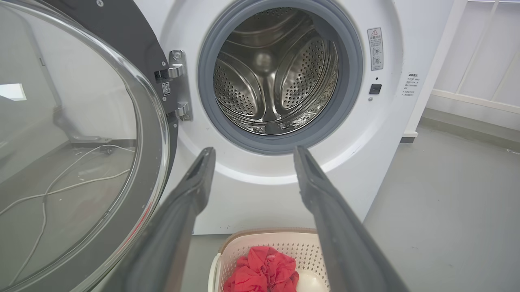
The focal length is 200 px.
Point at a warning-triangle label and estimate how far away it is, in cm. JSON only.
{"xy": [375, 49], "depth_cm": 39.1}
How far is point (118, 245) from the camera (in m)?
0.267
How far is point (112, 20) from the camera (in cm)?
24.0
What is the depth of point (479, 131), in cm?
131.5
